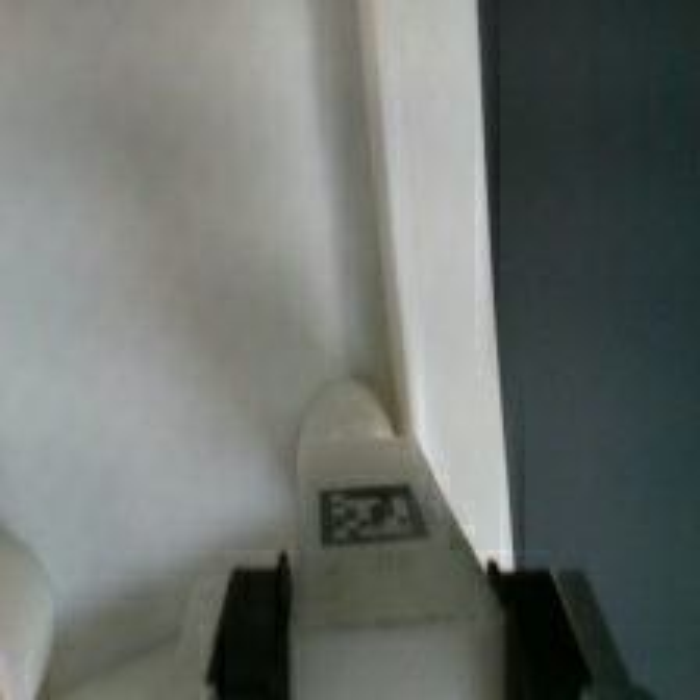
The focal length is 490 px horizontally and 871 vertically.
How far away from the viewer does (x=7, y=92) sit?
13.9cm

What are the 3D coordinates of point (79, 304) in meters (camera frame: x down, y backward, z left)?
(-0.007, -0.149, 0.083)

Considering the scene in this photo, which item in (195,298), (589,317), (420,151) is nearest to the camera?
(420,151)

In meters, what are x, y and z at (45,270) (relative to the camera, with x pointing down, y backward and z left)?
(-0.012, -0.146, 0.091)

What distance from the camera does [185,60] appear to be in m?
0.144

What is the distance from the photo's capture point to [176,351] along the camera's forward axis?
15.4 centimetres

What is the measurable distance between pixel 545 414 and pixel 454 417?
0.053m

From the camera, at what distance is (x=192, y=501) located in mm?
161

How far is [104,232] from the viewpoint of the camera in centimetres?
14.7

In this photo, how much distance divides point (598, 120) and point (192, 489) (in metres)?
0.151

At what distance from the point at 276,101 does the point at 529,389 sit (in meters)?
0.102

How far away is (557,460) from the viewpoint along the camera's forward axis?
18.0 cm

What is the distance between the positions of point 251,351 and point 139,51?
5.8 cm

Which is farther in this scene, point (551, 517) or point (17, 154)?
point (551, 517)

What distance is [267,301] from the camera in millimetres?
156

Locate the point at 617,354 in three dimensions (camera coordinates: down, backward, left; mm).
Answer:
(2, -178, -94)

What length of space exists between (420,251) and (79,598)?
4.94 inches

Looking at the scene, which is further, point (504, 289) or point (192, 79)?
point (504, 289)

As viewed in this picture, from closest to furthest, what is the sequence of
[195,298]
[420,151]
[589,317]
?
1. [420,151]
2. [195,298]
3. [589,317]

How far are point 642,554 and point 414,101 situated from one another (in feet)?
0.457

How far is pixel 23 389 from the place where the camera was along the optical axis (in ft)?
0.491

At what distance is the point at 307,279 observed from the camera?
15.7 centimetres
